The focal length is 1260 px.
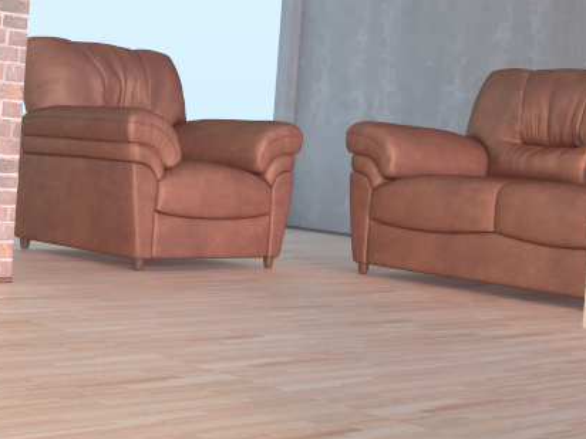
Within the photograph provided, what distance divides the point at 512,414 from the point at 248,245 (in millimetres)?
2684

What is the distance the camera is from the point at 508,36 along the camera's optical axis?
22.8ft

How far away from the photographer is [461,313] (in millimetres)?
4279

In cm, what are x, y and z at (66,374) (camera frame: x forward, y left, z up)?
(266, 48, -33)

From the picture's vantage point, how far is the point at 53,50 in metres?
5.31

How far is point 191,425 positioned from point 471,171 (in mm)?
3518

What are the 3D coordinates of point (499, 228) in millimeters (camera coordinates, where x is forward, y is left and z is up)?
(4854, -790, -32)

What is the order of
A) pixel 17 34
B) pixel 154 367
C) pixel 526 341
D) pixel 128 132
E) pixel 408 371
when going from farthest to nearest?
pixel 128 132
pixel 17 34
pixel 526 341
pixel 408 371
pixel 154 367

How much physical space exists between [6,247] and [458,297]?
1.70 m

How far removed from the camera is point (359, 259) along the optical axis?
5373 millimetres

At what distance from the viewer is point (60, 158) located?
16.7 feet

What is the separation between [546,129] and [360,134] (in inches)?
33.5

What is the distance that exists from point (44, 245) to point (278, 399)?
3259 mm

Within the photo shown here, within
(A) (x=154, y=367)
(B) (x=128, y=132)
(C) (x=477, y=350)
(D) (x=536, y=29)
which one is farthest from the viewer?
(D) (x=536, y=29)

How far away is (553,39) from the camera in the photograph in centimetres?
675

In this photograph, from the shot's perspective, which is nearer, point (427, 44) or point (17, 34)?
point (17, 34)

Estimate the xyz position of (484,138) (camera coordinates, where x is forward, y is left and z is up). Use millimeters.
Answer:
(5759, -868, 369)

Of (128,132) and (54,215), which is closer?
(128,132)

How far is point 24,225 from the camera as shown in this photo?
5.31 metres

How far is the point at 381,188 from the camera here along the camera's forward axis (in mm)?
5274

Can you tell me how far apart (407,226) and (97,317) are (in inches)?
77.1

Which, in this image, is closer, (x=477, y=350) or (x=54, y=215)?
(x=477, y=350)

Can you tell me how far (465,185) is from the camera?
4.98 meters
